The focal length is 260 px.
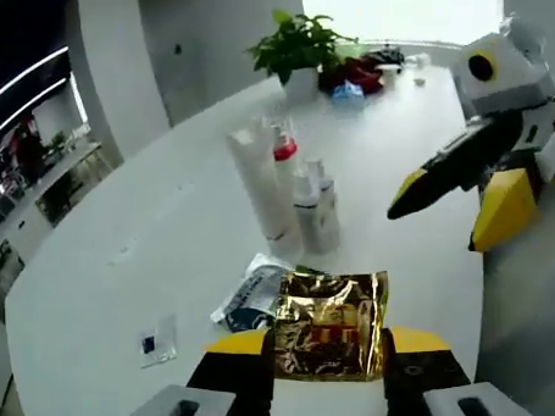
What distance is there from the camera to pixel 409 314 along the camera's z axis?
235 millimetres

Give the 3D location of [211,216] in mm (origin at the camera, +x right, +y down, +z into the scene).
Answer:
(-122, 15, 466)

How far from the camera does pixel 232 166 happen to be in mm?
606

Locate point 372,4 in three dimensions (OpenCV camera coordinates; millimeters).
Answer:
(692, -1729, 1550)

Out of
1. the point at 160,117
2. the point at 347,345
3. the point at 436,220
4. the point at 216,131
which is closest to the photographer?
the point at 347,345

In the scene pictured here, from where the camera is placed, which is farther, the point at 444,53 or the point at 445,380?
the point at 444,53

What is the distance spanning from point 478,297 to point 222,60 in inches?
116.99

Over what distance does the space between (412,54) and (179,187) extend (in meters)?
2.061

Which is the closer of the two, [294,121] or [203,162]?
[203,162]

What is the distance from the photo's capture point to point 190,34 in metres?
2.374

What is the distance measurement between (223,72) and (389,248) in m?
2.851

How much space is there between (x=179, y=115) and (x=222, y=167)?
3.054m

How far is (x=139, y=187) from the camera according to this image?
676 mm

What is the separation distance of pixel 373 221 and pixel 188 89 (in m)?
3.199

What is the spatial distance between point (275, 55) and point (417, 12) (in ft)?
5.274

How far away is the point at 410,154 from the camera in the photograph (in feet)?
1.572

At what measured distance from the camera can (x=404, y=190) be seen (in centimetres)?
18.0

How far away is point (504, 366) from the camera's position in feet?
0.455

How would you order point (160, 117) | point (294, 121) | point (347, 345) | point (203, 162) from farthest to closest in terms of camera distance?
point (160, 117) → point (294, 121) → point (203, 162) → point (347, 345)

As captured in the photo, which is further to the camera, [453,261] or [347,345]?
[453,261]

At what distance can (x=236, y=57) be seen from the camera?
7.881 ft

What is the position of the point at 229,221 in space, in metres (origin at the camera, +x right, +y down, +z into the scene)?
(-0.082, 0.022, 0.440)

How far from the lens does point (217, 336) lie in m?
0.274
